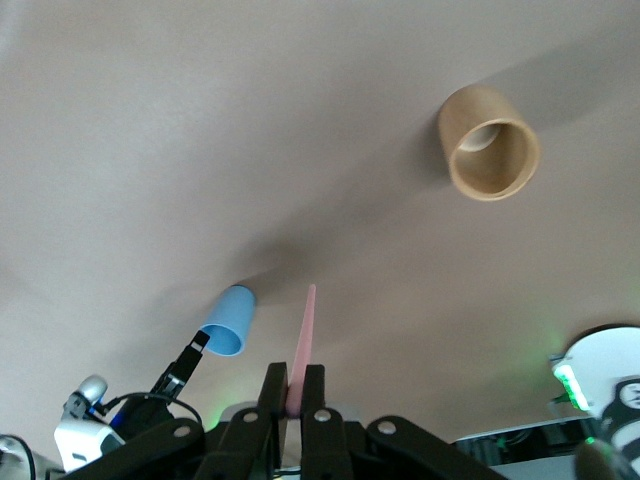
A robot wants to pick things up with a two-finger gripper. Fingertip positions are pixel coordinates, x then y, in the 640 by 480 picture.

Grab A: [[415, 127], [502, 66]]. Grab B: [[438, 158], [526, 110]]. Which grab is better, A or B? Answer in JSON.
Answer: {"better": "B", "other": "misses"}

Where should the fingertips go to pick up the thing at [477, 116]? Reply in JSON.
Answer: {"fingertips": [[445, 171], [533, 126]]}

